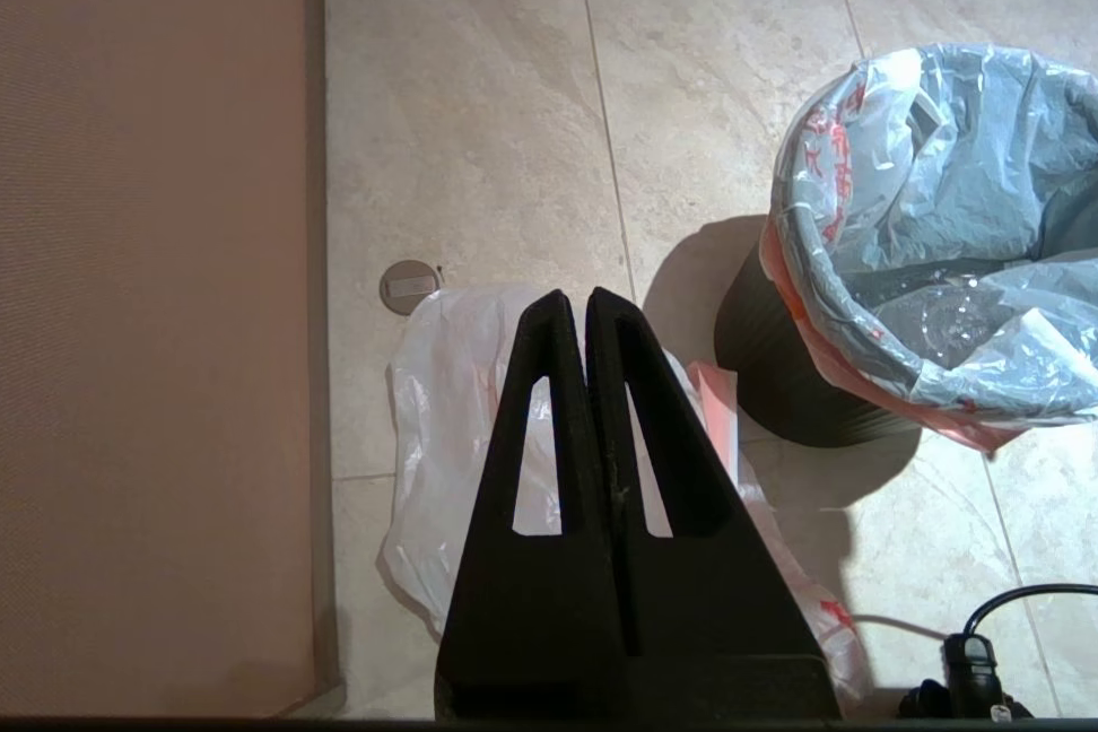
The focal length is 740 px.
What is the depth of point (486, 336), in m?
0.665
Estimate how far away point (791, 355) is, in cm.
57.2
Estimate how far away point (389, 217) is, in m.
0.766
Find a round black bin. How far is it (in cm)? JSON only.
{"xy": [811, 411], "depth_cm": 62.2}
